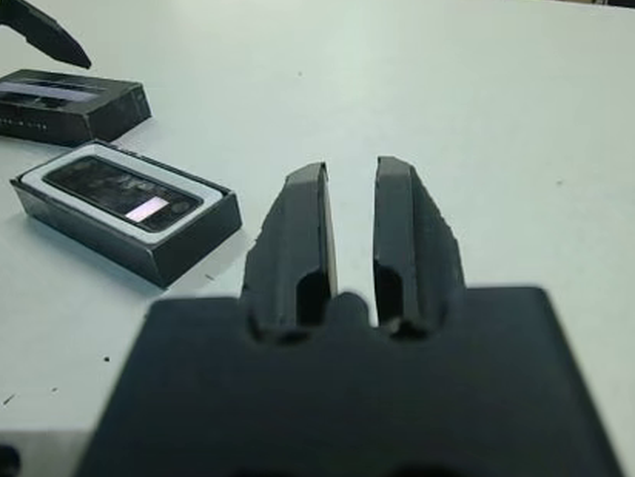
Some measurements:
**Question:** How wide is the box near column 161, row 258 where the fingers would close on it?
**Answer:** about 2.2 inches

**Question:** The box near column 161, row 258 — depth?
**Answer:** about 7.4 inches

